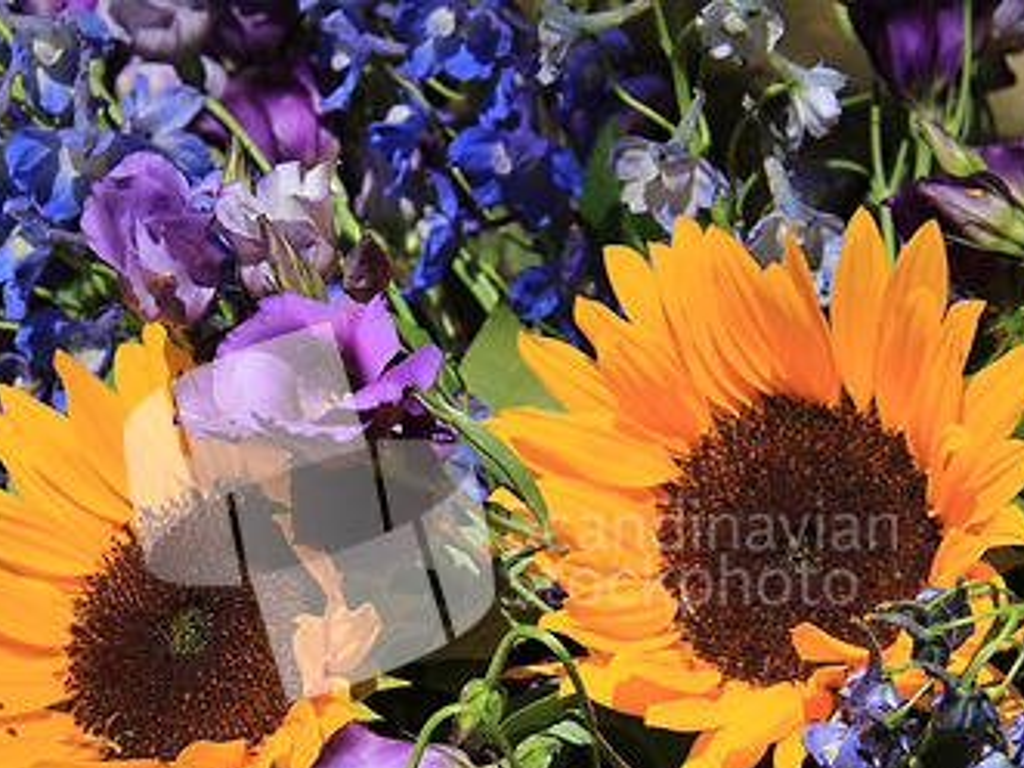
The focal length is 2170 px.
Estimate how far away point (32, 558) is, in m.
0.534
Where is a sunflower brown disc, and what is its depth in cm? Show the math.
Location: (790, 531)
Edge pixels: (679, 624), (901, 435)
Apparent span = sqrt((901 - 679)**2 + (624 - 435)**2) = 292 px
True span ~ 6.9 cm
Distance = focal length * true span / apparent span = 2170 * 6.9 / 292 = 51.3 cm
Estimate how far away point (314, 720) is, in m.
0.488
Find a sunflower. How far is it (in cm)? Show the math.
Location: (768, 481)
Edge pixels: (607, 704), (935, 227)
Apparent span = sqrt((935 - 607)**2 + (704 - 227)**2) = 579 px
True span ~ 13.4 cm
Distance = focal length * true span / apparent span = 2170 * 13.4 / 579 = 50.2 cm
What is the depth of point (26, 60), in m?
0.554
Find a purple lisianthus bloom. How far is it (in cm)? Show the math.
Location: (304, 373)
Edge pixels: (174, 394), (437, 351)
Apparent span = sqrt((437 - 174)**2 + (394 - 351)**2) = 266 px
True span ~ 5.7 cm
Distance = focal length * true span / apparent span = 2170 * 5.7 / 266 = 46.5 cm
